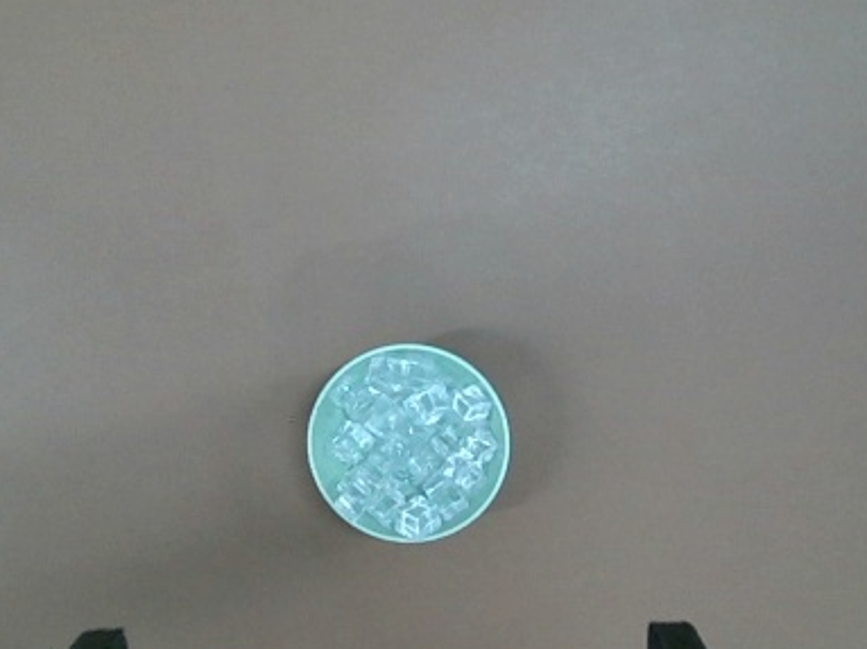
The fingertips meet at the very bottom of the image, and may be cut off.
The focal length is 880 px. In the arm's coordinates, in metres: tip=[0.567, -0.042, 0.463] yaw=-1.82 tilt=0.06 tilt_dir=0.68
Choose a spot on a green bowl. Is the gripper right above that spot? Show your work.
Green bowl: at (460, 374)
Going straight down, the gripper lands at: (455, 360)
Offset right in the image ≈ 0.002 m
Offset up in the image ≈ -0.010 m
Image right, in the arm's axes = (cos(yaw), sin(yaw)) = (cos(-1.82), sin(-1.82)) = (-0.247, -0.969)
Image up, in the arm's axes = (-sin(yaw), cos(yaw)) = (0.969, -0.247)
Move = offset right × image right + offset up × image up = 0.002 × (-0.247, -0.969) + (-0.010) × (0.969, -0.247) = (-0.010, 0.001) m
New position = tip + move = (0.567, -0.042) + (-0.010, 0.001) = (0.557, -0.041) m
Distance to move = √((-0.010)² + 0.001²) = 0.010 m
Lined up (within 0.02 m)? 0.010 < 0.02, so yes
